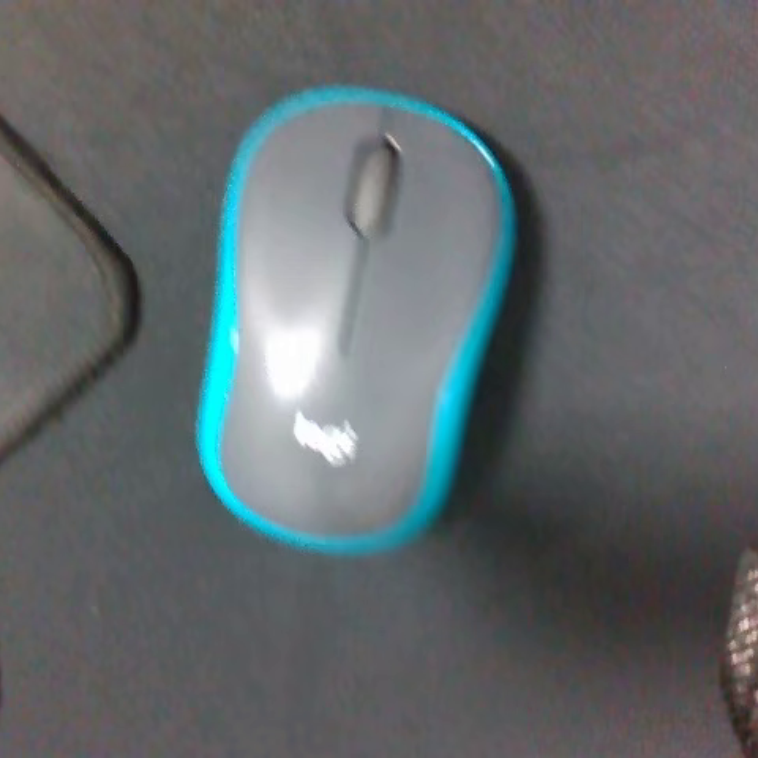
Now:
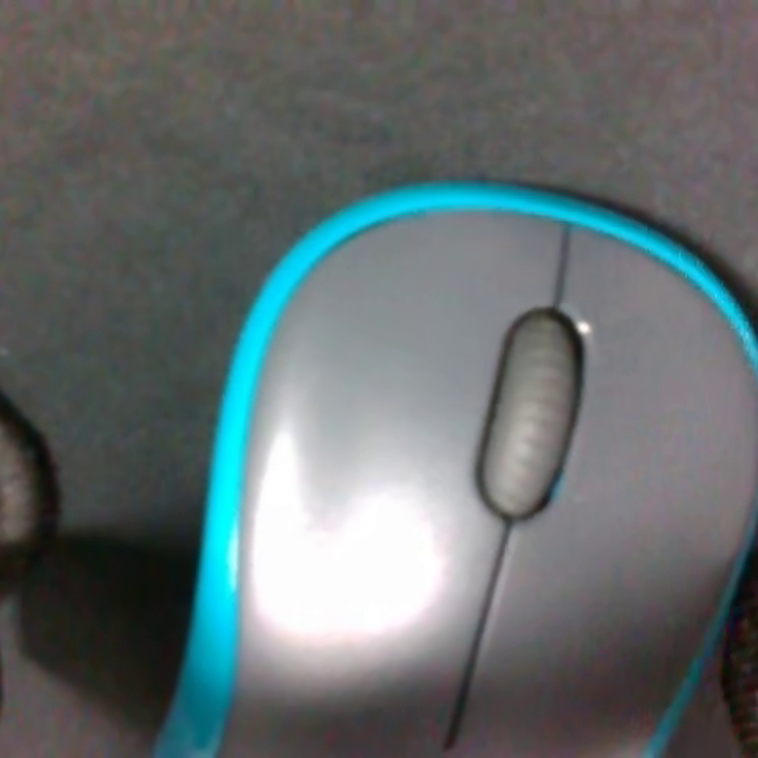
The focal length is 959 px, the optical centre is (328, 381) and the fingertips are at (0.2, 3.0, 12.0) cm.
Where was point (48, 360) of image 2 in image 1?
[135, 216]
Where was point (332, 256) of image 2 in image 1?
[272, 136]
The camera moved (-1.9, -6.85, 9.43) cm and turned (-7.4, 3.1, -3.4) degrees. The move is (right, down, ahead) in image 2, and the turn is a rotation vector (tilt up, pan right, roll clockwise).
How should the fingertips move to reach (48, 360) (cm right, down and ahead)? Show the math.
Match in image 1: (135, 216)
Lens distortion: small
Corrected for the turn = (135, 216) rotated by (7.4, -3.1, 3.4) degrees = (88, 68)
Shift in y = 68 - 360 = -292 px
Pixels from centre = 68 - 381 = -313 px
Depth = (focal length · move down - pixels from centre · move ahead) / shift = (959 · (-6.85) - (-313) · 9.43) / (-292) = (-6569.15 - (-2951.59)) / (-292) = -3617.56 / (-292) = 12.4 cm
Right of the camera = (x - centre x) · depth / focal length = (48 - 328) · 12.4 / 959 = -3.6 cm
Down from the camera = (y - centre y) · depth / focal length = (360 - 381) · 12.4 / 959 = -0.3 cm
From the fingertips = (right, down, depth) - fingertips = (-3.6, -0.3, 12.4) - (0.2, 3.0, 12.0) = (-3.8, -3.3, 0.4) cm
Is that point where the fingertips would close? no
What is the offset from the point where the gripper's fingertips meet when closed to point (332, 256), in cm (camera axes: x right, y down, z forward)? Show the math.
Match in image 1: (272, 136)
Lens distortion: small
Corrected for the turn = (272, 136) rotated by (7.4, -3.1, 3.4) degrees = (235, -7)
Shift in y = -7 - 256 = -263 px
Pixels from centre = -7 - 381 = -388 px
Depth = (focal length · move down - pixels from centre · move ahead) / shift = (959 · (-6.85) - (-388) · 9.43) / (-263) = (-6569.15 - (-3658.84)) / (-263) = -2910.31 / (-263) = 11.1 cm
Right of the camera = (x - centre x) · depth / focal length = (332 - 328) · 11.1 / 959 = 0.0 cm
Down from the camera = (y - centre y) · depth / focal length = (256 - 381) · 11.1 / 959 = -1.4 cm
From the fingertips = (right, down, depth) - fingertips = (0.0, -1.4, 11.1) - (0.2, 3.0, 12.0) = (-0.2, -4.4, -0.9) cm
Is that point where the fingertips would close? no
